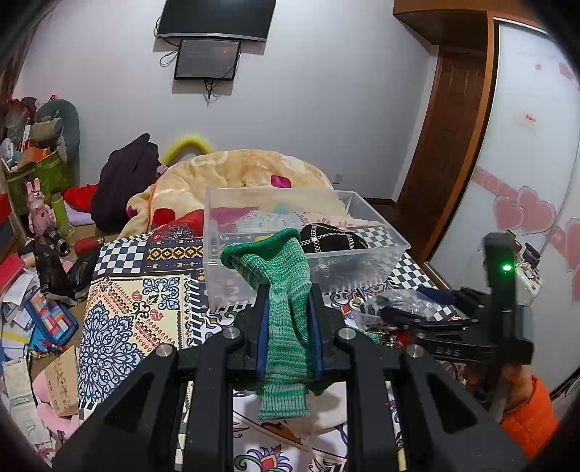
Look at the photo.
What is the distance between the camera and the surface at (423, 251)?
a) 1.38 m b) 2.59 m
a)

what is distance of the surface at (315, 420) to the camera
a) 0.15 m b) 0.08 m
a)

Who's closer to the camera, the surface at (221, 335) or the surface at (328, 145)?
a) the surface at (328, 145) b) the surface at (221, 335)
b)

